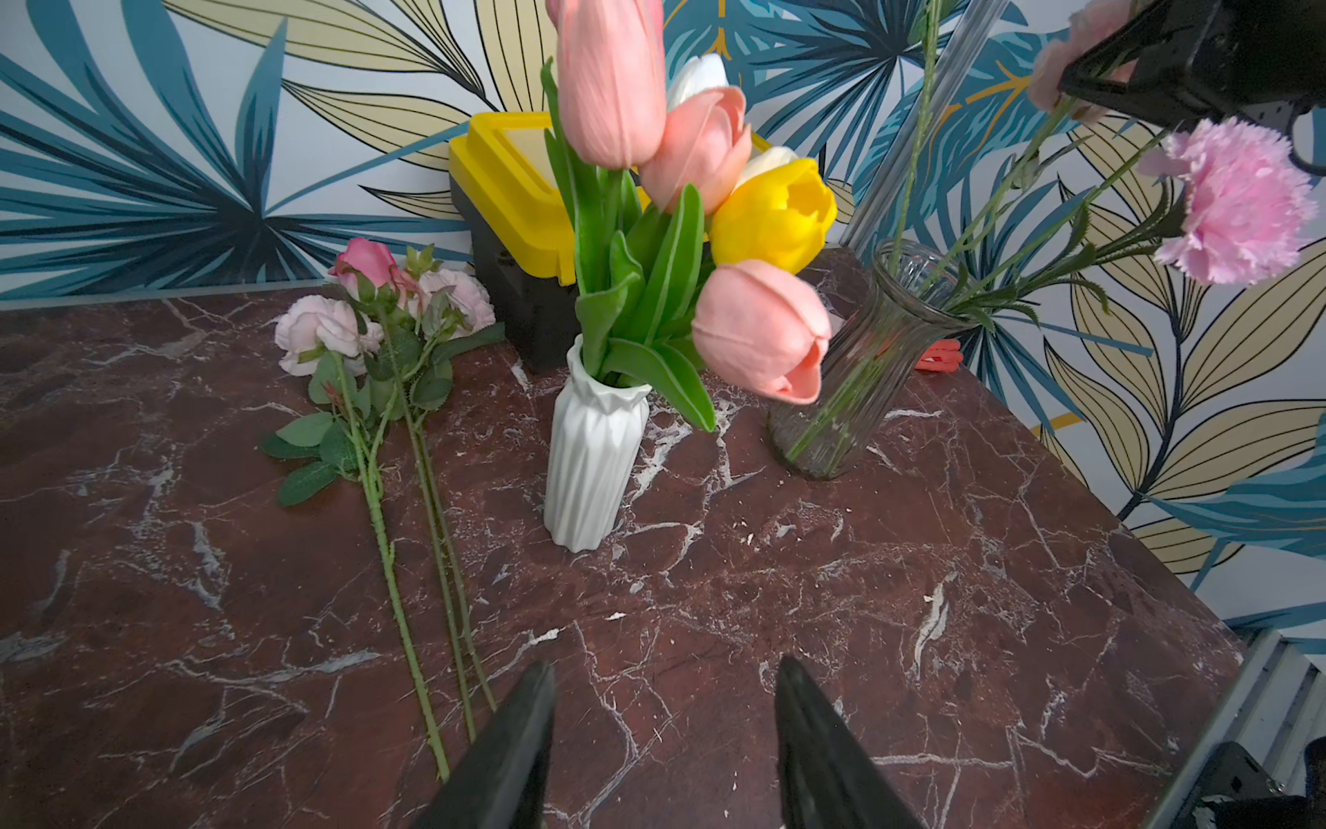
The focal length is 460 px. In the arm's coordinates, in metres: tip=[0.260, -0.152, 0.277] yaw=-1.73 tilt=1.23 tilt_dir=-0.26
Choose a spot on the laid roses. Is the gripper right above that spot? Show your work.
Laid roses: at (374, 308)
Spot straight below the gripper: (542, 803)
Offset right in the picture: about -0.209 m
Offset up in the picture: about 0.319 m
Picture right, in the arm's axes = (cos(yaw), sin(yaw)) = (cos(-1.73), sin(-1.73)) = (-0.159, -0.987)
Picture up, in the arm's axes = (-sin(yaw), cos(yaw)) = (0.987, -0.159)
Move = offset right * picture right + offset up * picture up = -0.209 * (-0.159, -0.987) + 0.319 * (0.987, -0.159) = (0.348, 0.156) m
New position = tip + move = (0.260, -0.152) + (0.348, 0.156) = (0.608, 0.004) m
Length of the move = sqrt(0.348^2 + 0.156^2) = 0.381 m
Lined up (within 0.02 m)? 0.381 >= 0.02, so no
